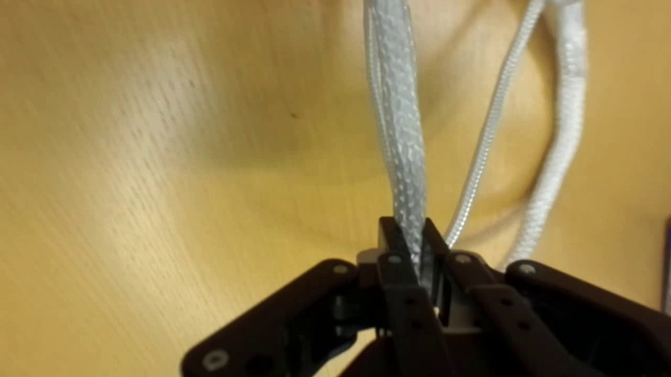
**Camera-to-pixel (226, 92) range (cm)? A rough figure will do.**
roughly 20 cm

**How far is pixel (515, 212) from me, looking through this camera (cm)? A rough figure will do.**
roughly 28 cm

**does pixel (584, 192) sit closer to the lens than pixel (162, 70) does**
no

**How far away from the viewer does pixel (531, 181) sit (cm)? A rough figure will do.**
roughly 26 cm

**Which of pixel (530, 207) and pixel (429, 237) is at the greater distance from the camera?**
pixel (530, 207)

